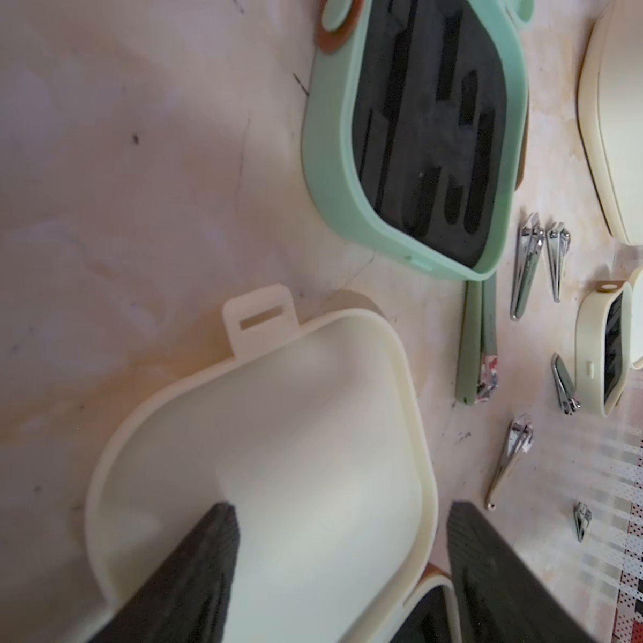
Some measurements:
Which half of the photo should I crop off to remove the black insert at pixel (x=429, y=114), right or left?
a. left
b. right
b
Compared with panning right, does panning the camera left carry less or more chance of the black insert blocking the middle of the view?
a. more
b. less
b
